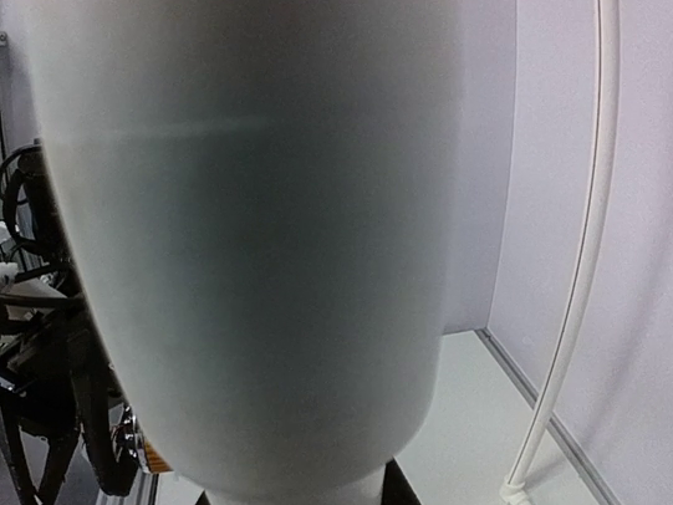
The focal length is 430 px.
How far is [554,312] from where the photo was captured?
76.8 centimetres

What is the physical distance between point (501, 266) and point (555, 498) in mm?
553

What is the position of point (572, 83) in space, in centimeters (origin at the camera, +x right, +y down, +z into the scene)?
(41.8, -29.0, 63.6)

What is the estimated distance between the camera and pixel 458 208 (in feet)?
2.981

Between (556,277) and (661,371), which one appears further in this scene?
(556,277)

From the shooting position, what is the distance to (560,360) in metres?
0.443

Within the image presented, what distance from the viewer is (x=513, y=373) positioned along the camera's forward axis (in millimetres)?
870

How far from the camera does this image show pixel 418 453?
681 millimetres

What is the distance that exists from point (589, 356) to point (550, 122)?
17.08 inches

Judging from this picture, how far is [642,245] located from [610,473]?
1.277 feet

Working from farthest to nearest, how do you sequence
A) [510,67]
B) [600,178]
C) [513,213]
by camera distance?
1. [513,213]
2. [510,67]
3. [600,178]

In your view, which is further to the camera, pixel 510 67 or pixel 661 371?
pixel 510 67

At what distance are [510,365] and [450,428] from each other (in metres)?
0.265

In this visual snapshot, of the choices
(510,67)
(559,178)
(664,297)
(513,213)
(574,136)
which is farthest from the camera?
(513,213)

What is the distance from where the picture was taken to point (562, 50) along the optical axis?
641 millimetres

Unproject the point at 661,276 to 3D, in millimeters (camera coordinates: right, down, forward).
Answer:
(461, 36, 490)

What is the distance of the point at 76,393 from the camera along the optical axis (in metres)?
0.169

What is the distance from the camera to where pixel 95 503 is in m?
0.532

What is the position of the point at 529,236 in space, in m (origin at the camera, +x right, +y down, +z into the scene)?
(0.408, -0.031, 0.846)

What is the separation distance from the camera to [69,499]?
1.726 feet

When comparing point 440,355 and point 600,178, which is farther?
point 440,355

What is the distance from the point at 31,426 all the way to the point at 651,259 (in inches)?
28.10

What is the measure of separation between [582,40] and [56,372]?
31.96 inches
